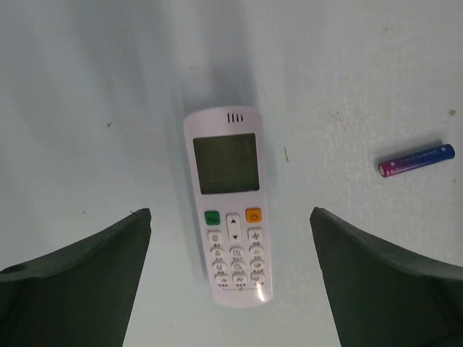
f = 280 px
(1) What distance is the purple-blue battery from the robot's fingertips?
Solution: approx 13.9 cm
